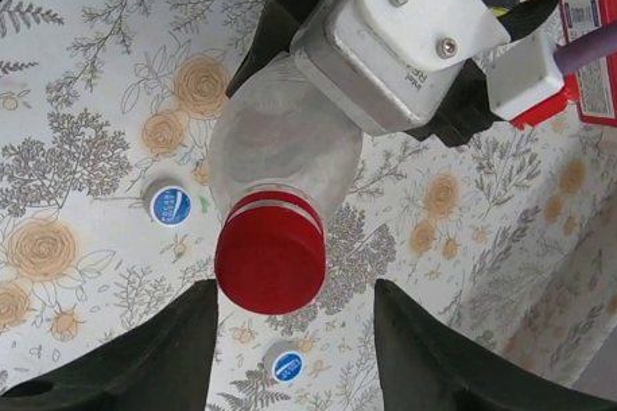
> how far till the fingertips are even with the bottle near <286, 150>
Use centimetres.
5.2
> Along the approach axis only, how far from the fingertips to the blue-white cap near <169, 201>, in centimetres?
15.4
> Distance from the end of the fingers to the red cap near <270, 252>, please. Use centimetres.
1.5
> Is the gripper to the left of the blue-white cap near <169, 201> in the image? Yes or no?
No.
